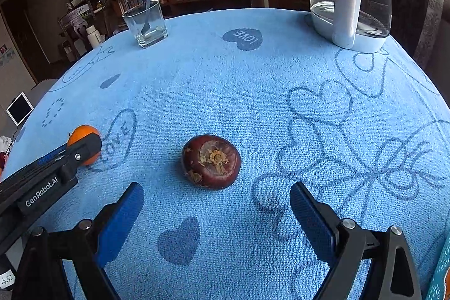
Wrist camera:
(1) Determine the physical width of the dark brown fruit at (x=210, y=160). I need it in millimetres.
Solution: From the image, the width of the dark brown fruit at (x=210, y=160) is estimated at 41 millimetres.
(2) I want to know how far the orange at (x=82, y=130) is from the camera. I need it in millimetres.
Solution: The orange at (x=82, y=130) is at a depth of 149 millimetres.
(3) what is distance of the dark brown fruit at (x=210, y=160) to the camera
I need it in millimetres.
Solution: In camera coordinates, the dark brown fruit at (x=210, y=160) has a depth of 128 millimetres.
